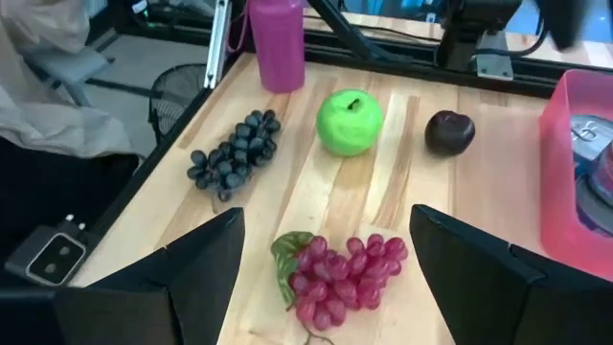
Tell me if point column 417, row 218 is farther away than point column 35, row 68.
no
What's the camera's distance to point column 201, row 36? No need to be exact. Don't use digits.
five hundred seventy-six millimetres
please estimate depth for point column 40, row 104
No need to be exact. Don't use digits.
six hundred thirty-five millimetres
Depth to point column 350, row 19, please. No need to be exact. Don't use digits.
six hundred eighteen millimetres
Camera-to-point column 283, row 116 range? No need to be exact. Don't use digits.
four hundred fifty-nine millimetres
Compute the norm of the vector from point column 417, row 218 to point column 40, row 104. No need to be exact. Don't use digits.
eight hundred two millimetres
